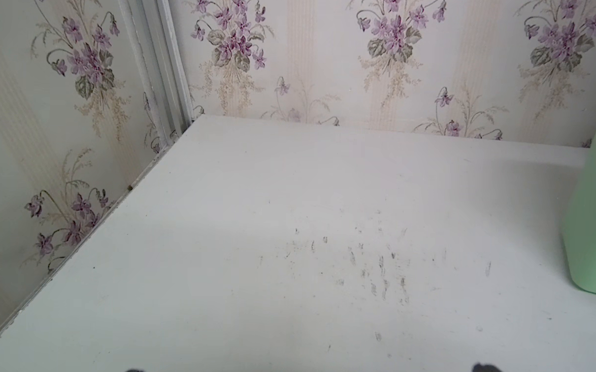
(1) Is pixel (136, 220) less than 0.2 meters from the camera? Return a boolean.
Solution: false
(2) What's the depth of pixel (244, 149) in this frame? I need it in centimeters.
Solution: 44.8 centimeters
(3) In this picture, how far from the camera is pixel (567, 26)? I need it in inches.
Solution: 16.1 inches
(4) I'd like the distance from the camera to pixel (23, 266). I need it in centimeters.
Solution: 33.6 centimeters
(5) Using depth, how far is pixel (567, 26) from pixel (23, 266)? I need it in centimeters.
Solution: 66.5 centimeters
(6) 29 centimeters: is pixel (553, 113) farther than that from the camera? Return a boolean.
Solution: true
